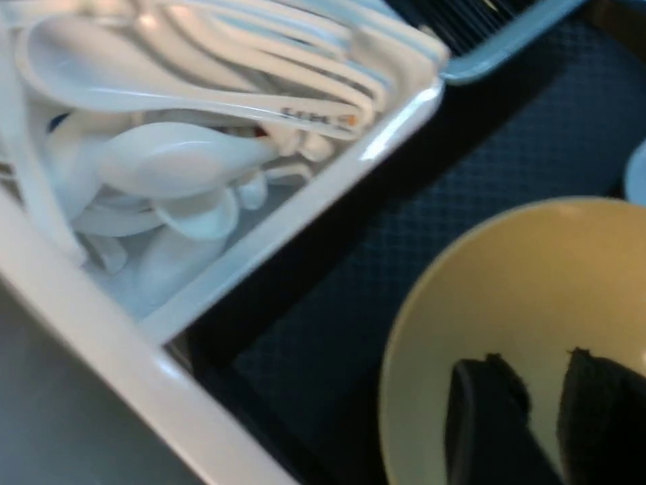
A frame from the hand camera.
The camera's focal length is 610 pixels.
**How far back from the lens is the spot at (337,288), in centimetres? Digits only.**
37.0

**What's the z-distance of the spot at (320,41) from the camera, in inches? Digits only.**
12.5

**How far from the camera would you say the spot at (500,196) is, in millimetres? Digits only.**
404

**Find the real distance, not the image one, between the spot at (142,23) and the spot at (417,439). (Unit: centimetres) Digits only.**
24.4

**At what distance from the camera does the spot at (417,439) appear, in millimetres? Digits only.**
303

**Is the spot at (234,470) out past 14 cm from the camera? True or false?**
True

